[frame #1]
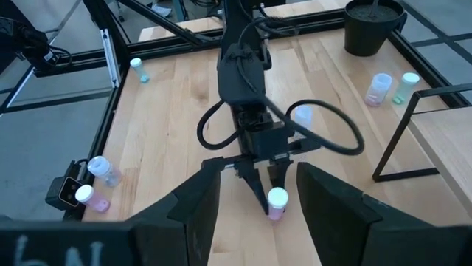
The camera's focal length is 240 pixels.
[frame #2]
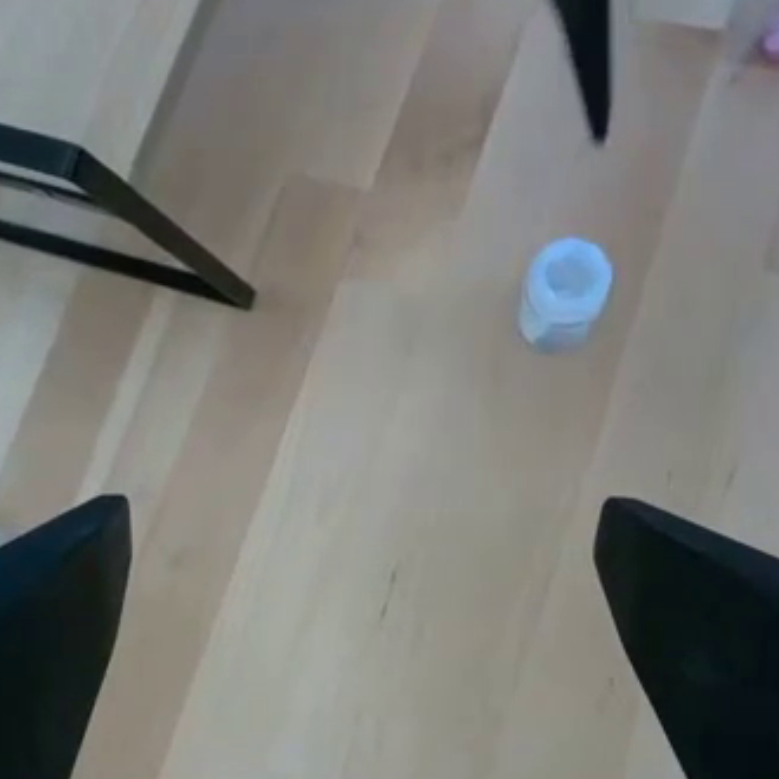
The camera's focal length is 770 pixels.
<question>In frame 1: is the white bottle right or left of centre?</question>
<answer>left</answer>
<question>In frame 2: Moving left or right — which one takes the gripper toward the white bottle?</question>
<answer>right</answer>
